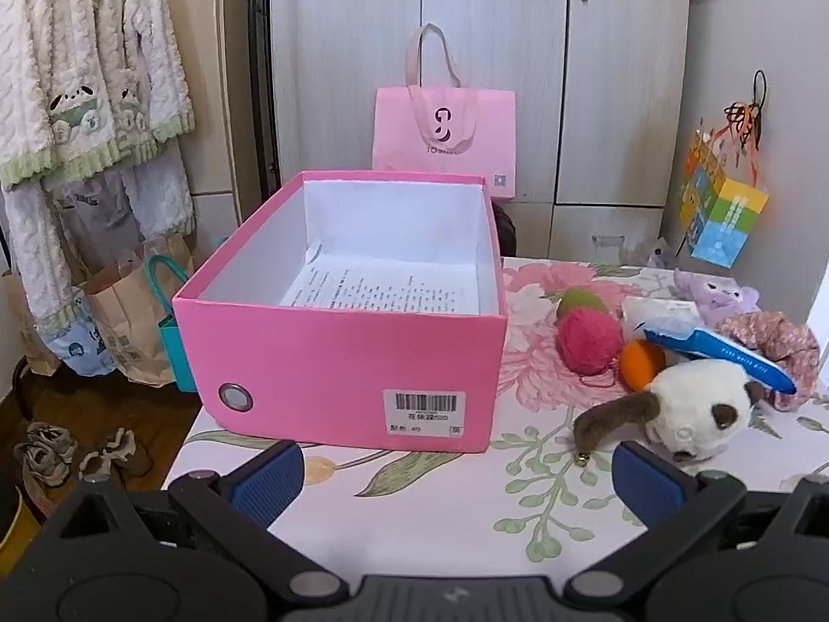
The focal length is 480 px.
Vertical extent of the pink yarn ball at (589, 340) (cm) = 4.1
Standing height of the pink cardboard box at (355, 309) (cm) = 11.0
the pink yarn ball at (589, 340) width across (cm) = 5.5
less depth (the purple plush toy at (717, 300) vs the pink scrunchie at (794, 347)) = pink scrunchie
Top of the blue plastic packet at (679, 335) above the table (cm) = 8.1
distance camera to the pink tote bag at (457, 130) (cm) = 99.2
